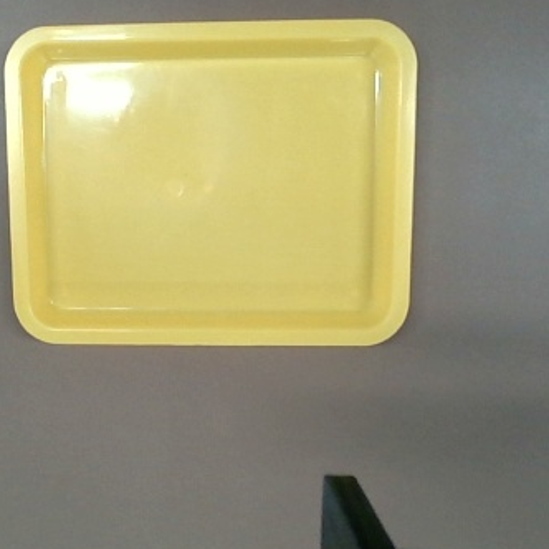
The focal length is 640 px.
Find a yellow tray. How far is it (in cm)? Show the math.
Location: (214, 174)
Edge pixels: (10, 182), (412, 182)
Size in pixels = 412 − 10 = 402 px
True size ≈ 33.5 cm
Distance from the camera = focal length × true size ÷ size in pixels = 640 × 33.5 ÷ 402 = 53.3 cm
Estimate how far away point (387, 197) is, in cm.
53.4
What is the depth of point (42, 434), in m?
0.592
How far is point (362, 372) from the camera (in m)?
0.564
